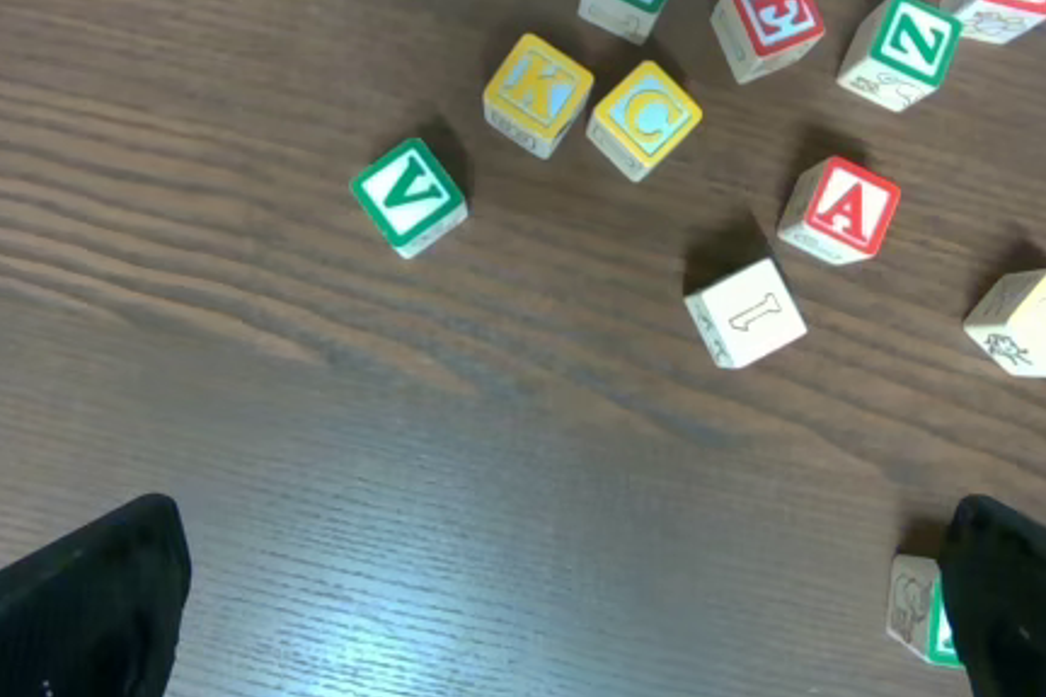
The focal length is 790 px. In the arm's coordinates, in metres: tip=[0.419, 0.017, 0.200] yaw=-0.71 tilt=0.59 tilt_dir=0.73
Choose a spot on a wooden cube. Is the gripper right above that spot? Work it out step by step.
Wooden cube: pixel (1032, 323)
Where the gripper would land: (508, 425)
Gap right in the image: about 0.189 m
Gap up in the image: about 0.039 m
Image right, in the arm's axes = (cos(yaw), sin(yaw)) = (cos(-0.71), sin(-0.71)) = (0.758, -0.652)
Image up, in the arm's axes = (-sin(yaw), cos(yaw)) = (0.652, 0.758)
Move = gap right * image right + gap up * image up = 0.189 * (0.758, -0.652) + 0.039 * (0.652, 0.758) = (0.169, -0.094) m
New position = tip + move = (0.419, 0.017) + (0.169, -0.094) = (0.588, -0.077) m
Length of the move = sqrt(0.169^2 + (-0.094)^2) = 0.193 m
Lined up (within 0.02 m)? 0.193 >= 0.02, so no
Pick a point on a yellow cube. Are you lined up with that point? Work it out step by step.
Yellow cube: pixel (645, 117)
Where the gripper would land: (508, 425)
Gap right in the image: about 0.047 m
Gap up in the image: about 0.111 m
Image right, in the arm's axes = (cos(yaw), sin(yaw)) = (cos(-0.71), sin(-0.71)) = (0.758, -0.652)
Image up, in the arm's axes = (-sin(yaw), cos(yaw)) = (0.652, 0.758)
Move = gap right * image right + gap up * image up = 0.047 * (0.758, -0.652) + 0.111 * (0.652, 0.758) = (0.108, 0.053) m
New position = tip + move = (0.419, 0.017) + (0.108, 0.053) = (0.527, 0.070) m
Length of the move = sqrt(0.108^2 + 0.053^2) = 0.120 m
Lined up (within 0.02 m)? 0.120 >= 0.02, so no
